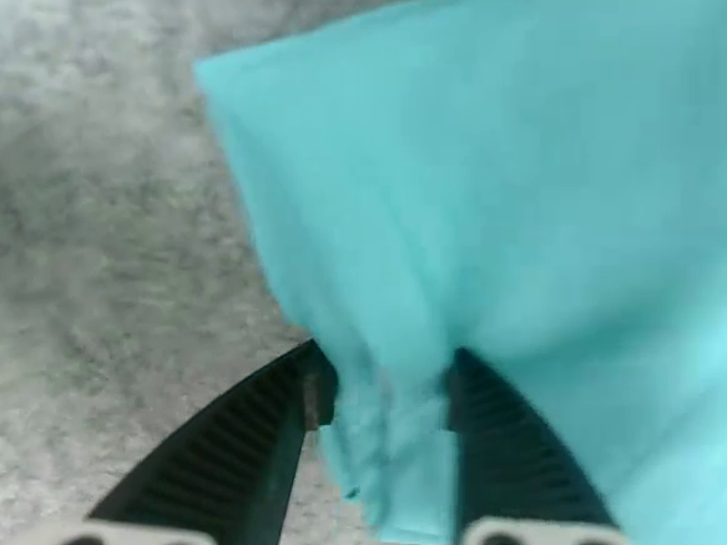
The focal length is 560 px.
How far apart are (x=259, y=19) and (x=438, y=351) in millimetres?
68

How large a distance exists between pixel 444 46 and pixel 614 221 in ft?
0.14

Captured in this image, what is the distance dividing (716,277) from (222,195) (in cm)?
9.0

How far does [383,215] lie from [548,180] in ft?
0.09

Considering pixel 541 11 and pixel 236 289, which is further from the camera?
pixel 236 289

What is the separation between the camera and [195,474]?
8.8 cm

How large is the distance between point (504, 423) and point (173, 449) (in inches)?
2.22

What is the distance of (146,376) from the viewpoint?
129mm

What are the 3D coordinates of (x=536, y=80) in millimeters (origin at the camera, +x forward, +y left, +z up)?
(87, -27, 30)

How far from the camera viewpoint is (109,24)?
0.279 ft

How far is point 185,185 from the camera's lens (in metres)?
0.10

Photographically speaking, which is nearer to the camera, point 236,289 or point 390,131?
point 390,131

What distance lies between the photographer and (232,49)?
8.5 centimetres

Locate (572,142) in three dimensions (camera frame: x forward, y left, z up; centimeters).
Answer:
(9.2, -3.4, 2.1)

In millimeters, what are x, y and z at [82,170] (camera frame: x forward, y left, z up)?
(99, 49, 18)

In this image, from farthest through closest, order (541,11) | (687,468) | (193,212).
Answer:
1. (687,468)
2. (193,212)
3. (541,11)

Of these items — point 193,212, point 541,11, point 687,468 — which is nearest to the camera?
point 541,11

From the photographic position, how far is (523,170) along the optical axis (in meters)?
0.09

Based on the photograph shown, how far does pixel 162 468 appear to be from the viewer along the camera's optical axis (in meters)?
0.09

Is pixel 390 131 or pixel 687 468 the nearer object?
pixel 390 131

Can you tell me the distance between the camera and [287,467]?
0.344ft

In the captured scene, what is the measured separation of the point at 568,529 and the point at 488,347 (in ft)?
0.14

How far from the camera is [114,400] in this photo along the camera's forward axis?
0.14 meters
